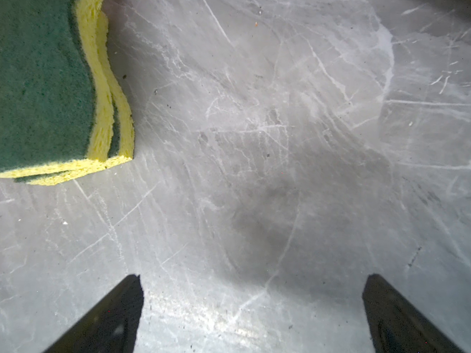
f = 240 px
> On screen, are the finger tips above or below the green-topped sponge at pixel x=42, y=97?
below
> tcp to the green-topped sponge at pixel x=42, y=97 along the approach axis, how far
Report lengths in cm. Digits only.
6.4
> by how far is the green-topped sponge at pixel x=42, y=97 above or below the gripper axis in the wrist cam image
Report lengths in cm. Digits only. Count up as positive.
5.4
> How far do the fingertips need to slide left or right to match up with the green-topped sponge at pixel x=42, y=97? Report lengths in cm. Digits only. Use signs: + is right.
-11.1
